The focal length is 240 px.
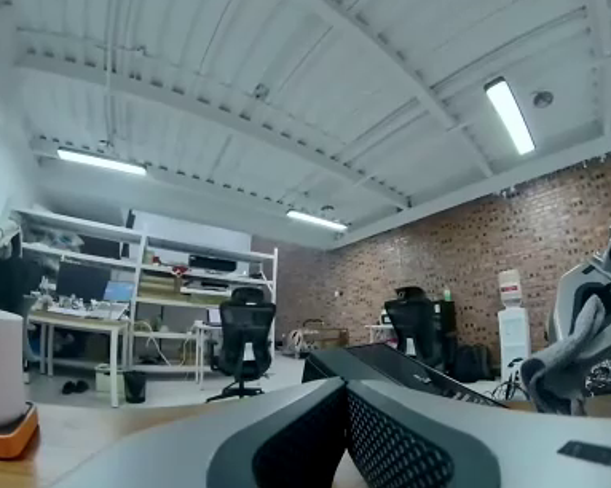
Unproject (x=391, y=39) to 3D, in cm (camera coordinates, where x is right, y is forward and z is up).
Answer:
(61.6, 154.9, 168.0)

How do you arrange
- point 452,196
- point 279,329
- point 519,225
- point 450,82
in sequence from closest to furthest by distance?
point 450,82 < point 519,225 < point 452,196 < point 279,329

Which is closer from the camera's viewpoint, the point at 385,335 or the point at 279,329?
the point at 385,335

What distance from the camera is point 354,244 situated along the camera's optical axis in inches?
195.29

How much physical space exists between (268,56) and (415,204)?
10.618 feet

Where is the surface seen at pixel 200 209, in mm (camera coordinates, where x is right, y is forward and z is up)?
(-1924, 4353, 629)

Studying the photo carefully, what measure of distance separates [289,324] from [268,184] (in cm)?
360.2

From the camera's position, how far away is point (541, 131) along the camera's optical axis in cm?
192.3

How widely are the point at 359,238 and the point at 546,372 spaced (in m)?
4.82

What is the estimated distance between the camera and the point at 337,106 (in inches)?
92.54

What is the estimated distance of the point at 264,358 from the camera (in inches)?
86.49

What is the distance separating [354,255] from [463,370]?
3.01 metres

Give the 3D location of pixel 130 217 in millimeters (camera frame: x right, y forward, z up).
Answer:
(-3341, 4236, 524)

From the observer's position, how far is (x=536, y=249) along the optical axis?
207.7cm

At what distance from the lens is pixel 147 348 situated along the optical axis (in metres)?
2.87

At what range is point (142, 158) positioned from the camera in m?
3.31

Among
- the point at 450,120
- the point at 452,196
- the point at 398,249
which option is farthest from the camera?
the point at 398,249

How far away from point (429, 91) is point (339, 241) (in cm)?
377.3

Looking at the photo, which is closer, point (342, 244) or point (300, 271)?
point (342, 244)

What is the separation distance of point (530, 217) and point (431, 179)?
1.57 metres

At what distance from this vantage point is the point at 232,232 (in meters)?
5.20

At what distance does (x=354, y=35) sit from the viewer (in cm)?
147.0

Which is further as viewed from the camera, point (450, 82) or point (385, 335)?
point (385, 335)
